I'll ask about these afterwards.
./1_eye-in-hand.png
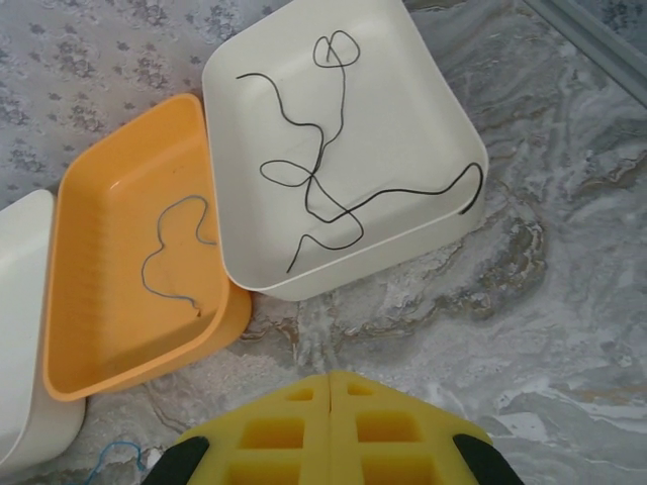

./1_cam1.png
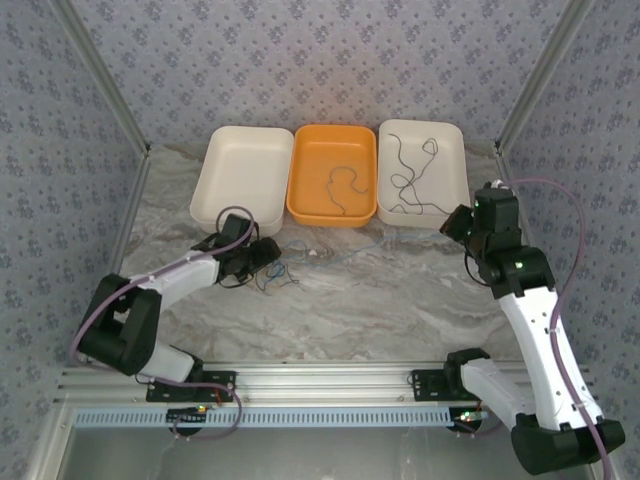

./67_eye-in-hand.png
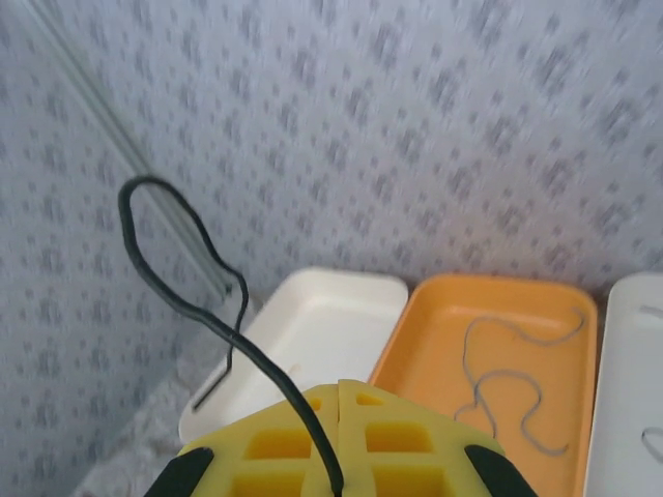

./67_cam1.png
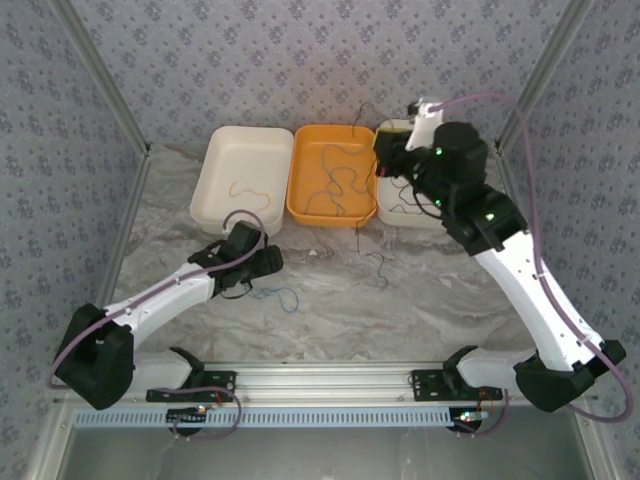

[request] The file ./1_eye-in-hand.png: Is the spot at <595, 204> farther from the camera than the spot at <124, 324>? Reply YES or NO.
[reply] NO
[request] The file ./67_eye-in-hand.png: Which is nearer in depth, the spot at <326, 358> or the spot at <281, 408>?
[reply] the spot at <281, 408>
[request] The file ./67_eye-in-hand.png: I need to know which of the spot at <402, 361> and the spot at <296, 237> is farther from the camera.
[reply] the spot at <296, 237>
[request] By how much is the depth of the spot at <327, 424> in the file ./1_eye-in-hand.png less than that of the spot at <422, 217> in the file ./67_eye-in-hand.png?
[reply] 551 millimetres
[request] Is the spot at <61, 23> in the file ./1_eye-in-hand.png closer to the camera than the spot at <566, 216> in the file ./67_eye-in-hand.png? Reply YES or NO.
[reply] YES
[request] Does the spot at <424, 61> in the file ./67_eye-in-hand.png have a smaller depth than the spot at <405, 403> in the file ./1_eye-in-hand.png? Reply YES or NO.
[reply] NO
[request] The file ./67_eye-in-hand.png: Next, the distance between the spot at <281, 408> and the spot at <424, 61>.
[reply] 475 millimetres
